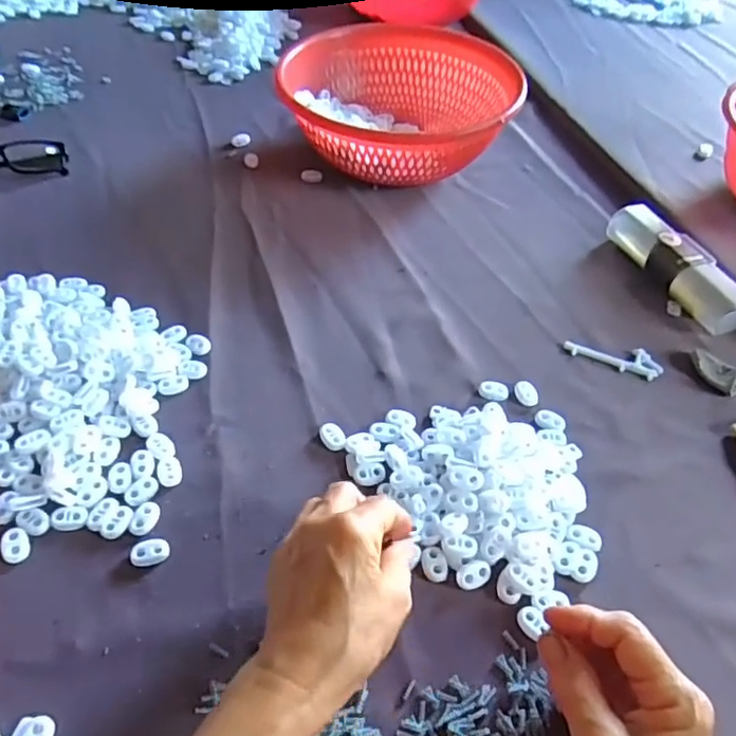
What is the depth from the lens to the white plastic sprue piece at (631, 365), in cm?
52.1
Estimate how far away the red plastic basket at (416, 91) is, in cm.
69.4
